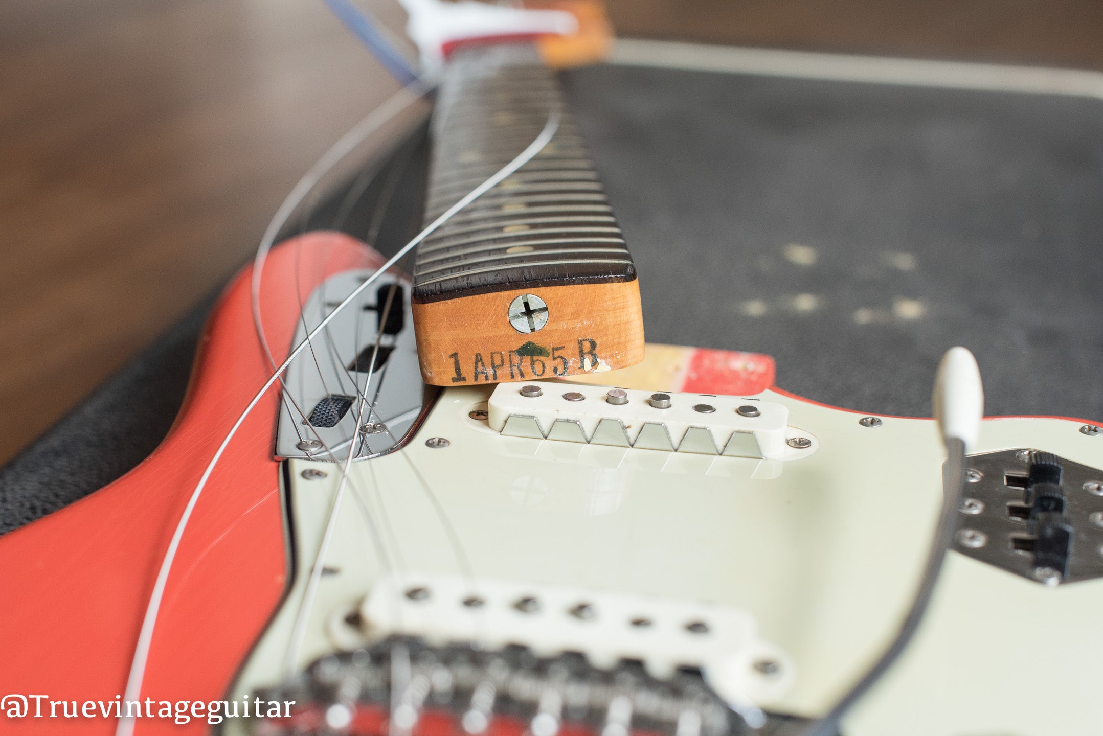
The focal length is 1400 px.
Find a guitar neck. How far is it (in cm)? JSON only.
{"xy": [518, 236], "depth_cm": 52.0}
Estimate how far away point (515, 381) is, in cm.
48.7
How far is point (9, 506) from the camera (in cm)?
57.7
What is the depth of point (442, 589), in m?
0.39
